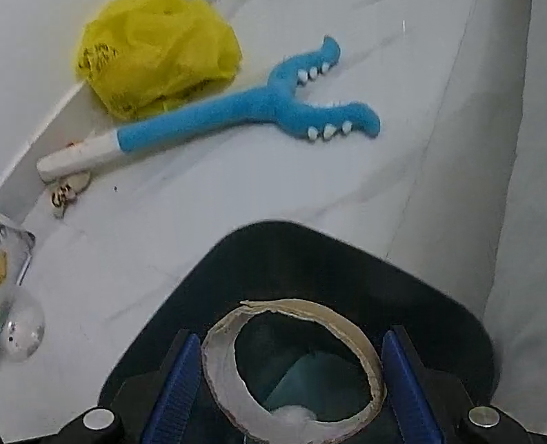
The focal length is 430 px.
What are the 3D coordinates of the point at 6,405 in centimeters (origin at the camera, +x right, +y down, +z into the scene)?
(-46.2, 31.1, 57.3)

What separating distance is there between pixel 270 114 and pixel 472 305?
1.526 feet

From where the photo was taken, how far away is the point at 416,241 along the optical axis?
0.581 meters

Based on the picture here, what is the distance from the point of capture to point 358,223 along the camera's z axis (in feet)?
2.025

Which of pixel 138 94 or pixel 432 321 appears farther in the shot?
pixel 138 94

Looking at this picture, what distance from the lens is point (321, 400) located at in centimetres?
48.7

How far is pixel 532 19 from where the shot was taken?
478 mm

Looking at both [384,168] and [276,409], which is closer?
[276,409]

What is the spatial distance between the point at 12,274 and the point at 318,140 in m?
0.609

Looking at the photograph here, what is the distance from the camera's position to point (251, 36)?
3.097ft

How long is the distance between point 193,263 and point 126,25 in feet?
1.700

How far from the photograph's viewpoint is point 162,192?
2.405 ft

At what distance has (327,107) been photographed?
704 mm

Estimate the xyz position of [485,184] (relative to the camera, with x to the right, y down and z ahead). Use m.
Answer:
(0.332, -0.060, 0.604)

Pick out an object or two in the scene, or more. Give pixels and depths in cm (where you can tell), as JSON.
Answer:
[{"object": "spent cardboard tape ring", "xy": [293, 374]}, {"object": "yellow plastic bag", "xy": [154, 49], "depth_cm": 75.1}, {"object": "pale tiled floor", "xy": [326, 210], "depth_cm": 64.1}, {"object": "dark teal trash bin", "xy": [428, 334], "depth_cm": 28.1}, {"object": "blue plush toy", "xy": [250, 112], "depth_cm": 74.5}, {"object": "clear plastic cup", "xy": [23, 323]}]

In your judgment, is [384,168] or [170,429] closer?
[170,429]

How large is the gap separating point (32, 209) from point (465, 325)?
33.33 inches

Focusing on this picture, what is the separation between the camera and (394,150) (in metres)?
0.676
